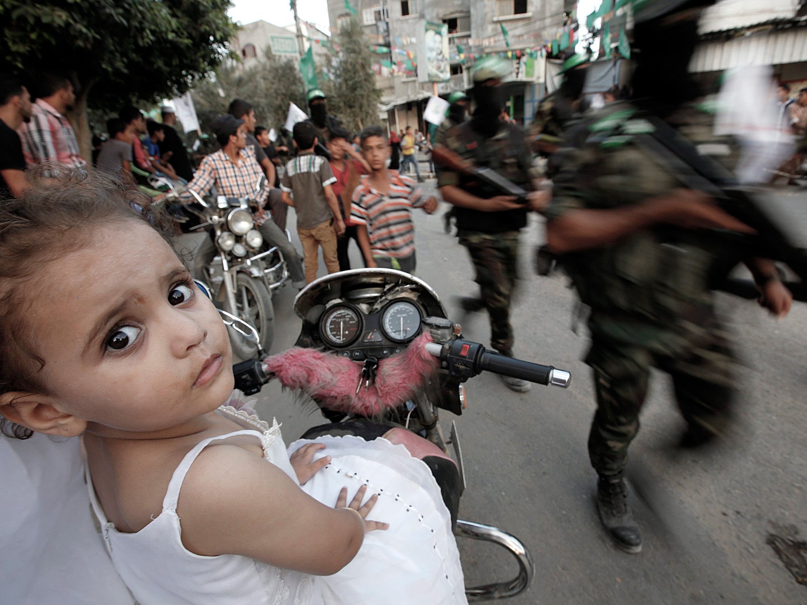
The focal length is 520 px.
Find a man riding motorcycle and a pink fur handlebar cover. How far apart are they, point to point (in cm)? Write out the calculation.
Man riding motorcycle: pixel (240, 183), depth ≈ 350.9 cm
Pink fur handlebar cover: pixel (347, 373), depth ≈ 141.7 cm
Offset across the image ≈ 136.7 cm
Depth offset = 350.9 - 141.7 = 209.2 cm
Total distance = √(offset across the image² + depth offset²) = √(136.7² + 209.2²) = 249.9 cm
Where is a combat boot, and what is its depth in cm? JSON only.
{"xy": [617, 513], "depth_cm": 179.2}
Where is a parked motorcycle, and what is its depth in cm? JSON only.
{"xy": [232, 262], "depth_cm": 323.4}
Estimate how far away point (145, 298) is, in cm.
84.4
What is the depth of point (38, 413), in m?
0.844
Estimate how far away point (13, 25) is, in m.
4.149
